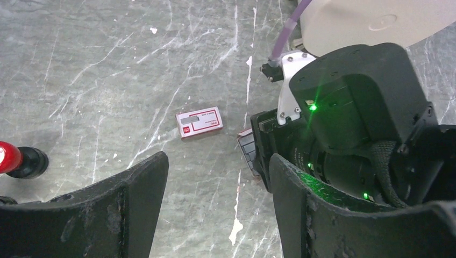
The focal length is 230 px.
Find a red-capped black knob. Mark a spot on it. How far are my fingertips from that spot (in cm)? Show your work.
Where the fingertips would meet: at (217, 157), depth ≈ 14.9 cm
Red-capped black knob: at (16, 159), depth ≈ 25.9 cm
Ahead = object depth - fingertip depth = 25.9 - 14.9 = 11.0 cm
Right of the fingertips ≈ -23.2 cm
Down from the fingertips ≈ 1.5 cm
Straight-line distance = √(ahead² + right² + down²) = √(11.0² + (-23.2)² + 1.5²) = 25.7 cm
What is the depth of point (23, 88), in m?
0.33
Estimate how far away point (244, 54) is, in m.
0.44
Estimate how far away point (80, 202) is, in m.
0.07
